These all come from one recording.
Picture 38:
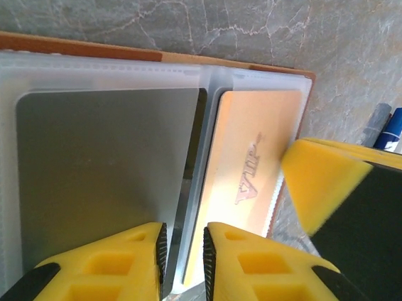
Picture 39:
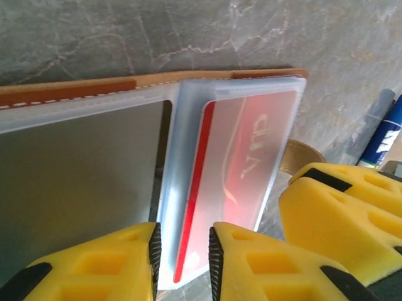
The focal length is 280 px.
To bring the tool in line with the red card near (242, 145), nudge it right.
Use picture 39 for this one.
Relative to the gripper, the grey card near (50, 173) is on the left.
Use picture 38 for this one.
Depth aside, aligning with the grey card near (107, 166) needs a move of 2.0 cm left and 3.2 cm up.
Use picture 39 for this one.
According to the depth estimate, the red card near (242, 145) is 10.9 cm from the camera.
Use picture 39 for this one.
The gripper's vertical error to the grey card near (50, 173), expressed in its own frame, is 3.3 cm up.
